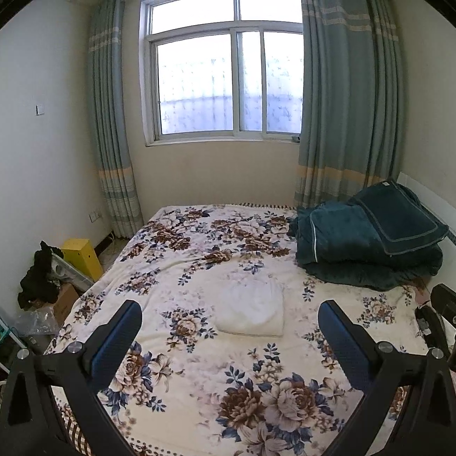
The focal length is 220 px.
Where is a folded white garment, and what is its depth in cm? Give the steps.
Pixel: (250, 307)
Endpoints: (216, 305), (284, 308)
Size in the image = √((284 - 216)² + (308 - 305)²) = 68 px
Physical size ≈ 27.6 cm
Distance from the camera = focal length · physical size / size in the image = 220 · 27.6 / 68 = 89.3 cm
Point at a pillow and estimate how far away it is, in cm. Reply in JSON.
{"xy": [401, 214], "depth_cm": 82.6}
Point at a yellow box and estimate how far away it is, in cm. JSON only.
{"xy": [81, 256], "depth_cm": 150.6}
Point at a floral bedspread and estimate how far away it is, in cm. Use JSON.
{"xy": [192, 253], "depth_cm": 116.7}
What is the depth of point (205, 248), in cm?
120.0
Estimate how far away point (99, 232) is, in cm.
212.4
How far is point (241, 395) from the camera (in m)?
0.525
